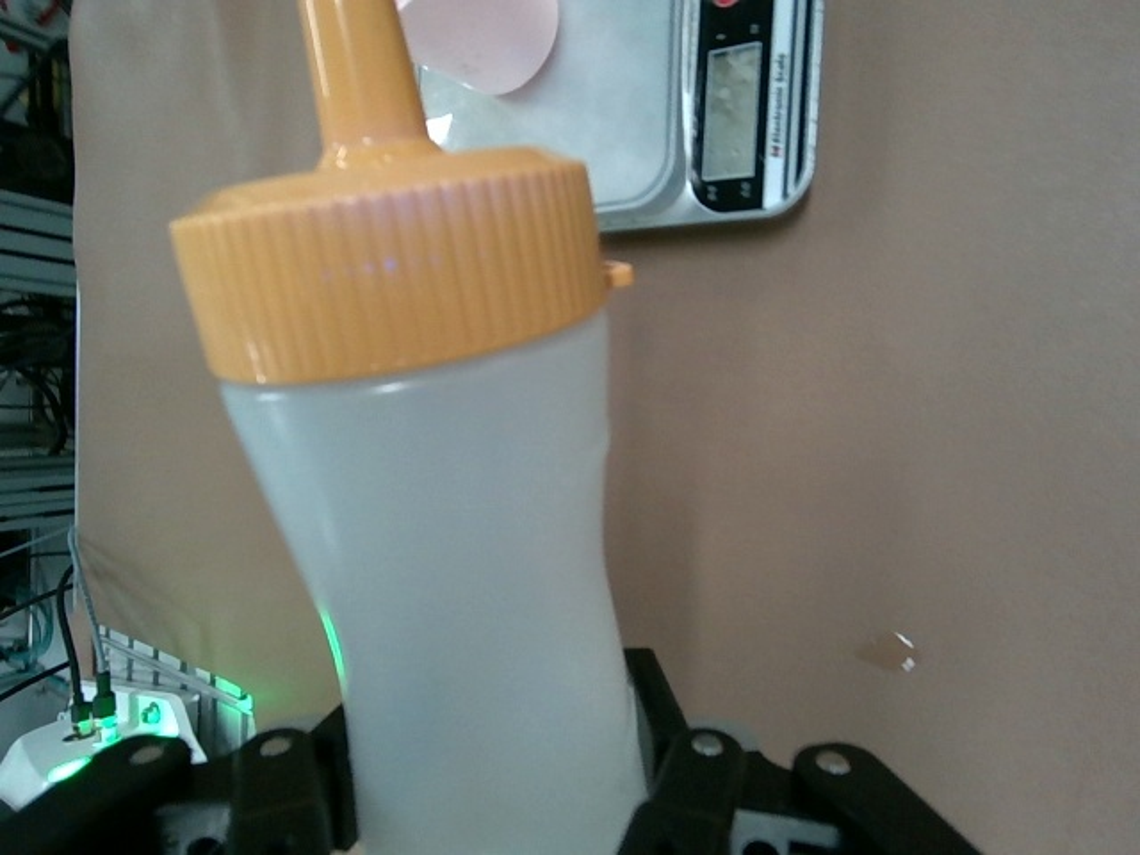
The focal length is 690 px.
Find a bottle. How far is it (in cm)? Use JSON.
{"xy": [398, 301], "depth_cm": 6.9}
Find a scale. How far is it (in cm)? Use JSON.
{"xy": [686, 98], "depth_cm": 29.1}
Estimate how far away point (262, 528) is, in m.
0.49
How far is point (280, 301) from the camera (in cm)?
6.7
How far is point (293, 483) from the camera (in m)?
0.08
